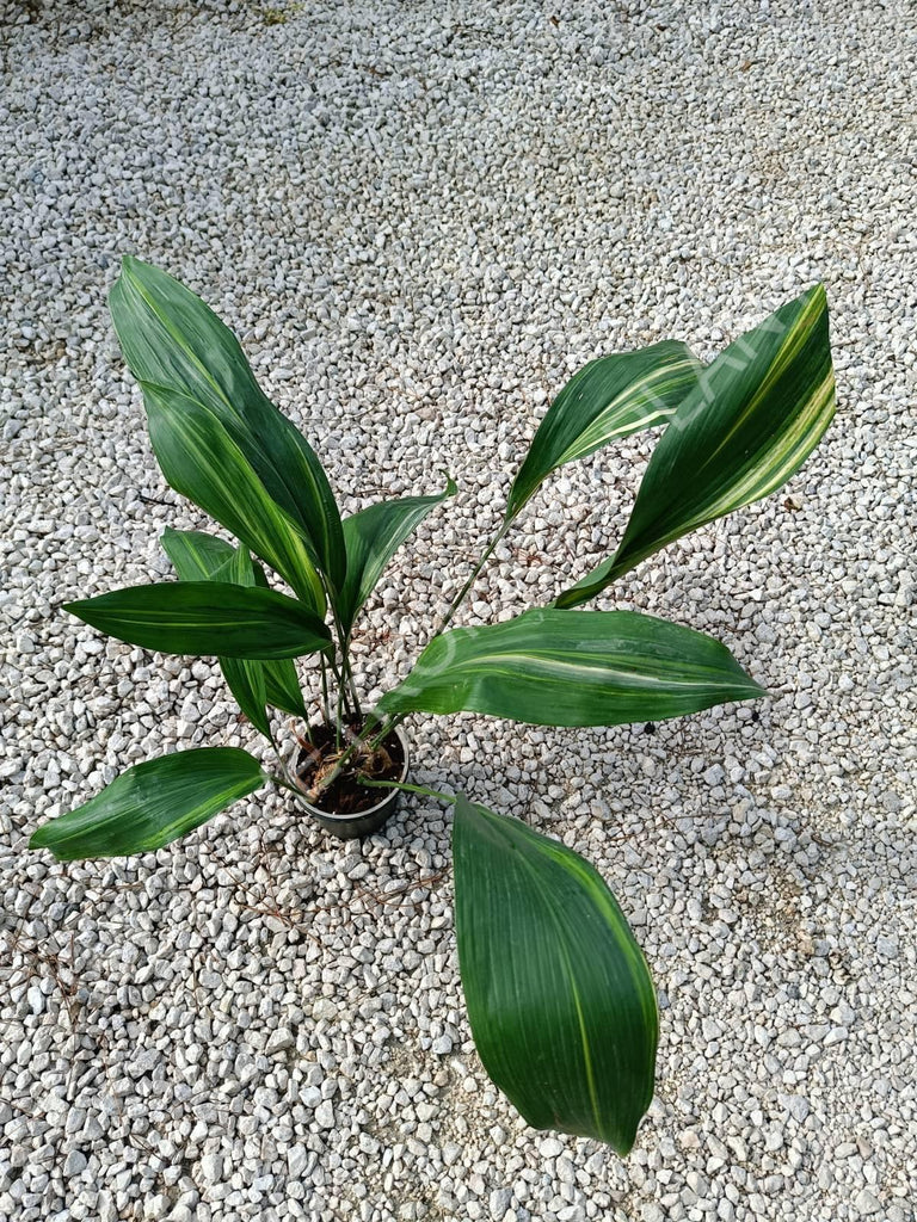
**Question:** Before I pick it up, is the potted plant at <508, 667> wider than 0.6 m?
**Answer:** yep

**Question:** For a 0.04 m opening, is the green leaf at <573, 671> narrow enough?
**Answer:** nope

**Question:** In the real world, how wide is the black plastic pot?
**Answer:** 0.11 m

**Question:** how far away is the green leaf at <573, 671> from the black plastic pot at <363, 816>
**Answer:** 0.46 m

